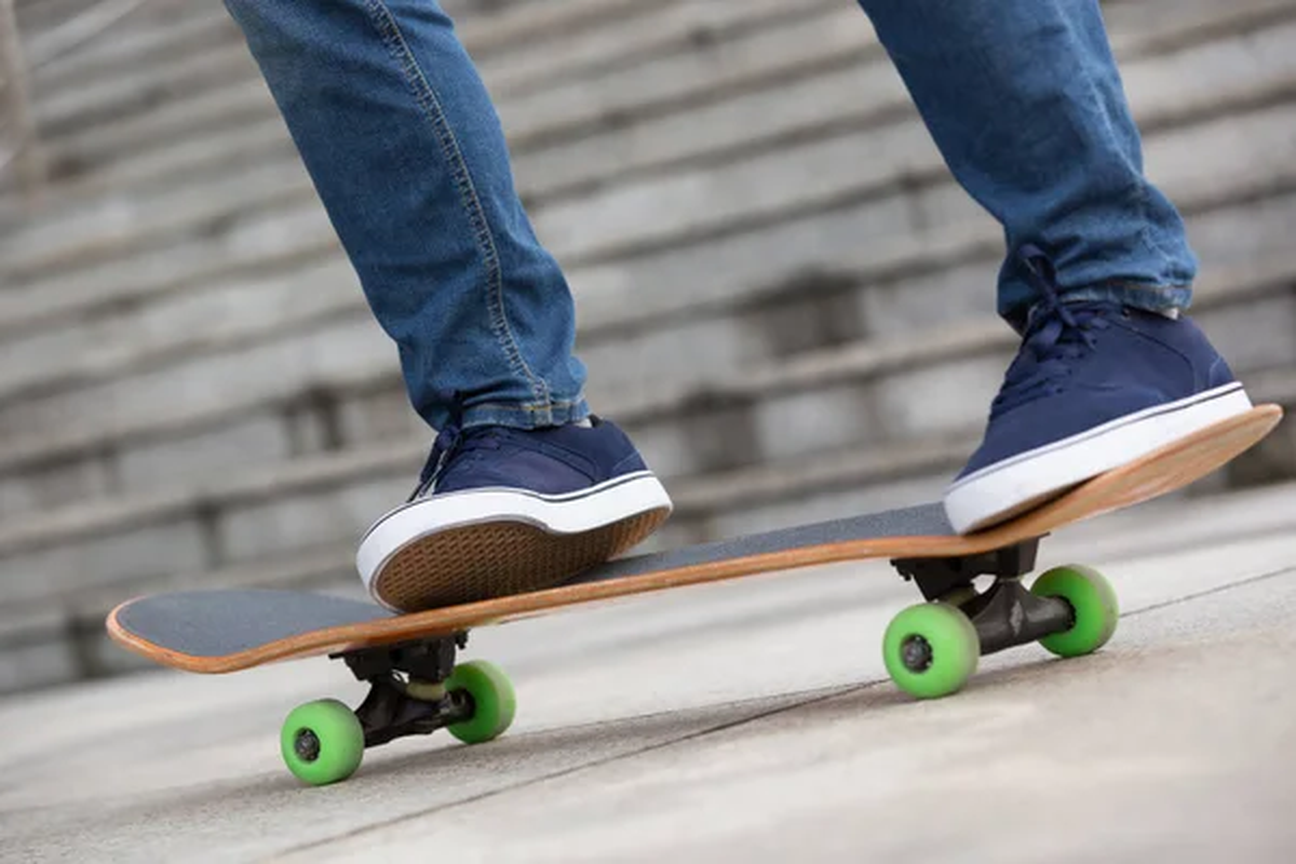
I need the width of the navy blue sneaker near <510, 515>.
about 0.11 m

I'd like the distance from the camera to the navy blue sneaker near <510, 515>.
about 1.68 m

